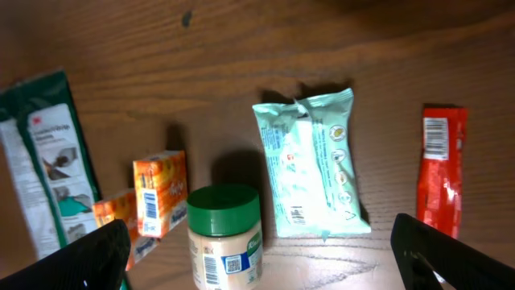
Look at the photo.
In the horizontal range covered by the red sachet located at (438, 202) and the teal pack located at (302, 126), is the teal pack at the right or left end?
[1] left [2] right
1
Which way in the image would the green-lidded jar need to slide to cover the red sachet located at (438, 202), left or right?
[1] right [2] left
1
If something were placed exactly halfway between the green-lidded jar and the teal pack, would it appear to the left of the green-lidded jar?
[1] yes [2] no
2
